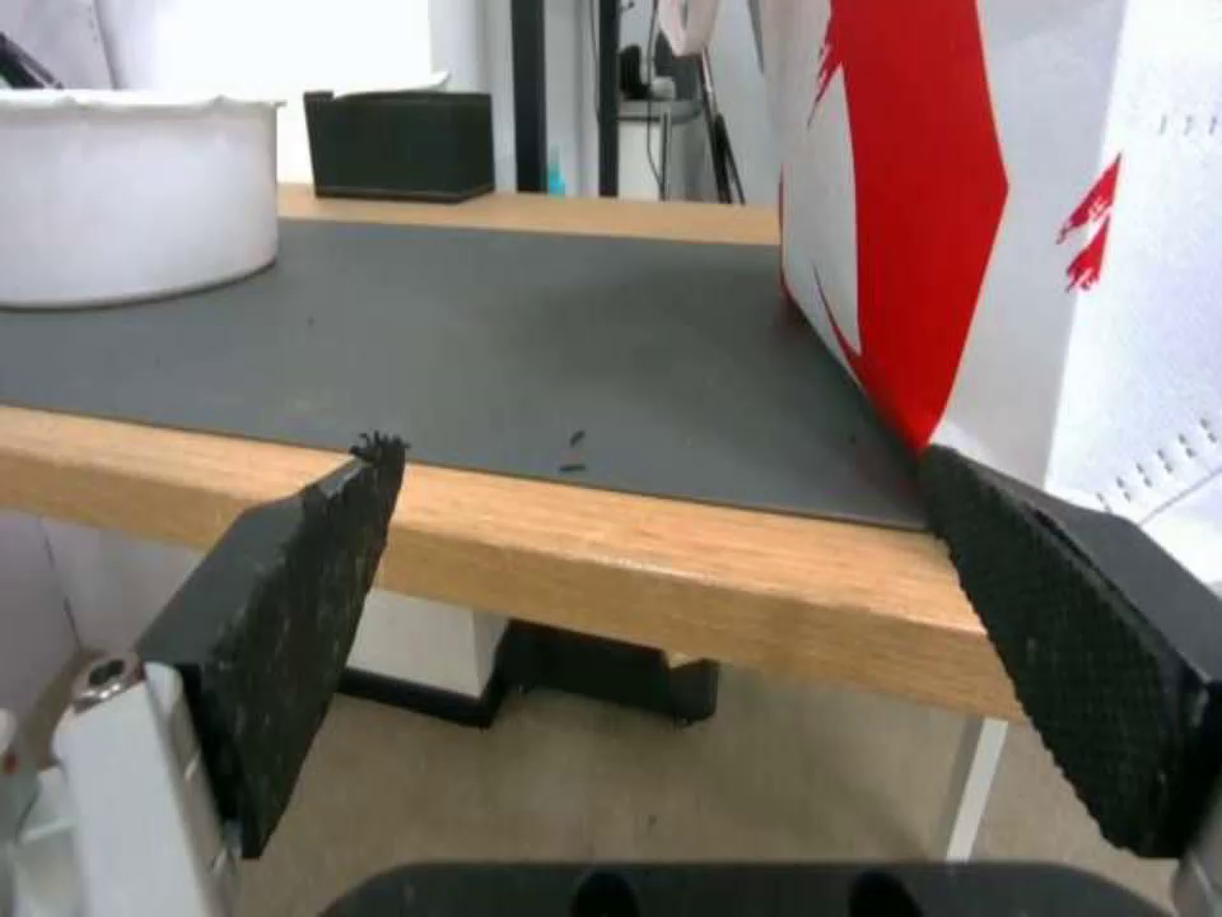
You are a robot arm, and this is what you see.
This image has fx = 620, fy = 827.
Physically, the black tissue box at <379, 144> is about 22.5 cm in length.
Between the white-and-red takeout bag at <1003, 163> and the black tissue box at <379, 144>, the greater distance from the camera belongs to the black tissue box.
